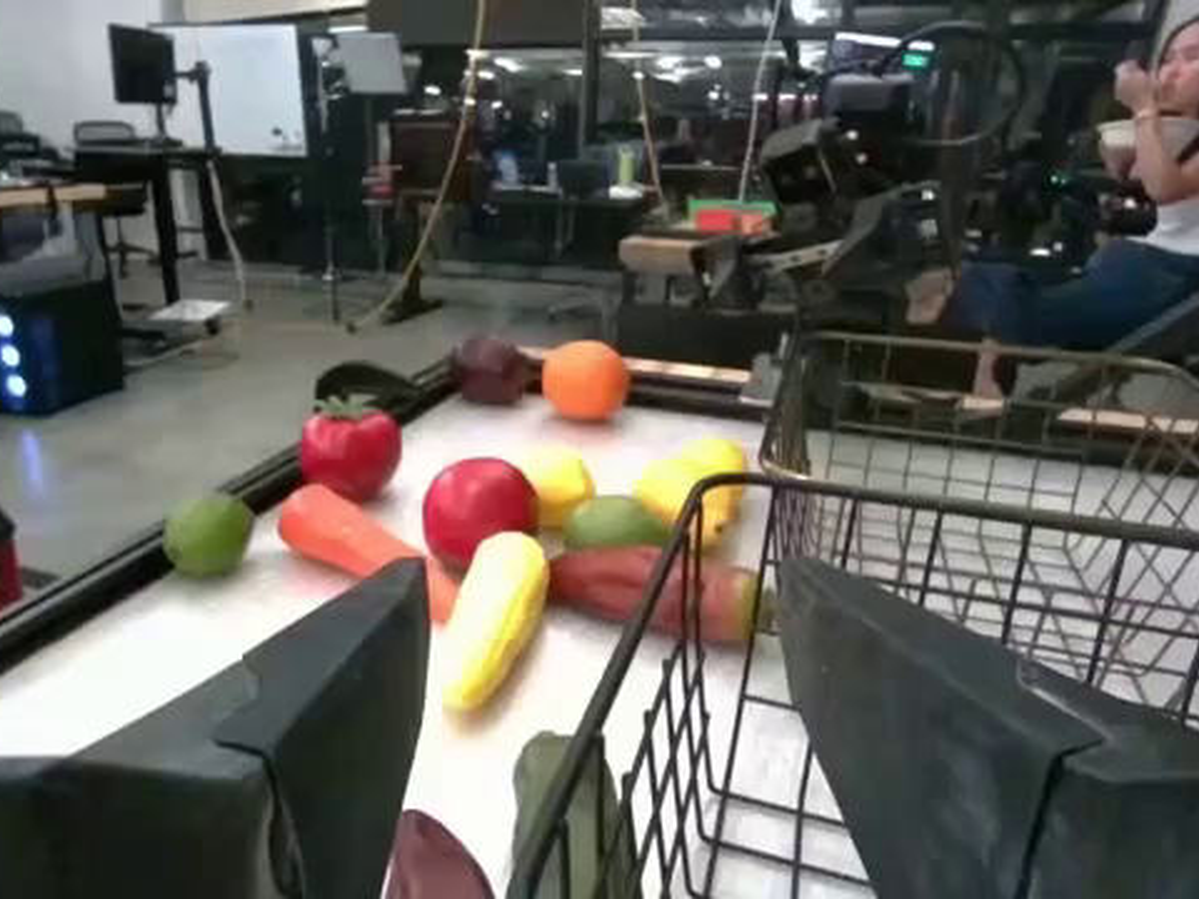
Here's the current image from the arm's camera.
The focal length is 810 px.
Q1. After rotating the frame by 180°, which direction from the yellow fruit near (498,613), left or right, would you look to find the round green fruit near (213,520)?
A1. right

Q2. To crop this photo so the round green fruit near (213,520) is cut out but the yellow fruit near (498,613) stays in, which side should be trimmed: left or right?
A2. left

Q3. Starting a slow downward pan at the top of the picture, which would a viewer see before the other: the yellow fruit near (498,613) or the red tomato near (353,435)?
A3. the red tomato

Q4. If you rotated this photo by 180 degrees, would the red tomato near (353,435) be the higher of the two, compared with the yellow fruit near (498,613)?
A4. no

